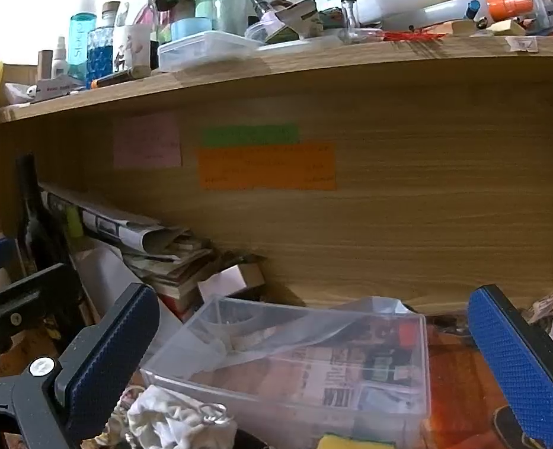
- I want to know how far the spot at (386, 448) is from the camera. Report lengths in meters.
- 0.247 meters
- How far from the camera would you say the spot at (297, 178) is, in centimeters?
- 49.6 centimeters
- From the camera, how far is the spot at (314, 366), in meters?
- 0.425 meters
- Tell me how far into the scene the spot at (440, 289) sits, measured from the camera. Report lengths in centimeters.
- 47.0 centimeters
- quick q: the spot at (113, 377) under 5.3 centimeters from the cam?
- no
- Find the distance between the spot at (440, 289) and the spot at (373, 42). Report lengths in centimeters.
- 37.0 centimeters
